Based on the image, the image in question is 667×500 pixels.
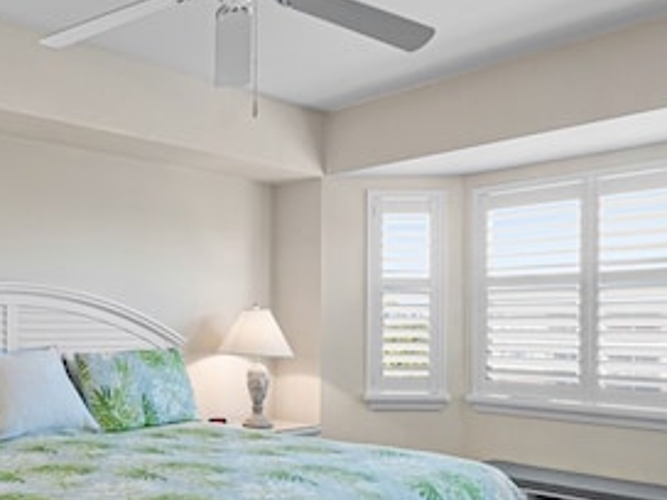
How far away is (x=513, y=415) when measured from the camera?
4775 mm

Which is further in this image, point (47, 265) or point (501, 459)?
point (501, 459)

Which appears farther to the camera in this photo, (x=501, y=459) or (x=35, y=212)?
(x=501, y=459)

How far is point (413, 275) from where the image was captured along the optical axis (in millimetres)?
5054

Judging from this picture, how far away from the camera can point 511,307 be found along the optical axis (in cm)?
489

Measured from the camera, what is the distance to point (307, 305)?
4.87m

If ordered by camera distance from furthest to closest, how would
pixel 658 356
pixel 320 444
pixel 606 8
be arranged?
pixel 658 356 → pixel 606 8 → pixel 320 444

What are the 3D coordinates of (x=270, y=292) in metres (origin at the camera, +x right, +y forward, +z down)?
(-0.43, 5.07, 0.29)

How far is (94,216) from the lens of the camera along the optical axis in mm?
4009

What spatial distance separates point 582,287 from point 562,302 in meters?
0.13

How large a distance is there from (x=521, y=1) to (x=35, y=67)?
6.85 feet

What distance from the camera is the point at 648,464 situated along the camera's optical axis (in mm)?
4262

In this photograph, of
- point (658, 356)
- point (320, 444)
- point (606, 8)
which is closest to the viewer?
point (320, 444)

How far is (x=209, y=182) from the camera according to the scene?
4.70 metres

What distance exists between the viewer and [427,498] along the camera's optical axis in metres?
2.34

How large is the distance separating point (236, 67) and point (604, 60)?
2.00m

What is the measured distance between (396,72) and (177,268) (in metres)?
1.60

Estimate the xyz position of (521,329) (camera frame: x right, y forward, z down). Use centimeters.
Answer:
(109, 482, 50)

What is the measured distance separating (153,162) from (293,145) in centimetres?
87

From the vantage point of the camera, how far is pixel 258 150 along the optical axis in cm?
448

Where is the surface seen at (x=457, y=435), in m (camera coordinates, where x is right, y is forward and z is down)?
(0.76, 4.94, 1.19)

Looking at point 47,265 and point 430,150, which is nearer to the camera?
point 47,265

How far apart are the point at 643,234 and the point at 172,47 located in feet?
8.66
